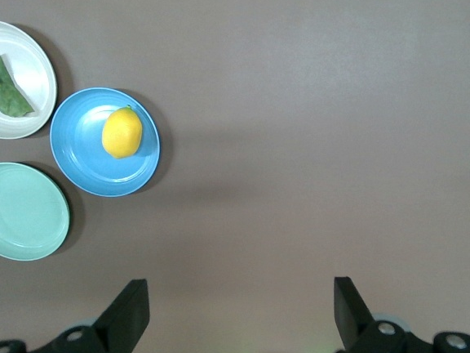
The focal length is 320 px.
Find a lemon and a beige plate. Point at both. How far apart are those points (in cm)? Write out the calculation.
Lemon: pixel (122, 131), depth ≈ 52.5 cm
Beige plate: pixel (33, 68), depth ≈ 55.6 cm
Difference in the image plane ≈ 20.9 cm
Depth difference = 55.6 − 52.5 = 3.1 cm
Distance = √(difference in the image plane² + depth difference²) = √(20.9² + 3.1²) = 21.1 cm
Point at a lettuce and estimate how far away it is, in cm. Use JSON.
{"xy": [12, 97], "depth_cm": 56.0}
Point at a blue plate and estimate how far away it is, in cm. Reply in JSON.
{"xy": [81, 170], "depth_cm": 59.4}
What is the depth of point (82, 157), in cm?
59.3
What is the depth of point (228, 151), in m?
0.59
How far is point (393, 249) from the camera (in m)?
0.63
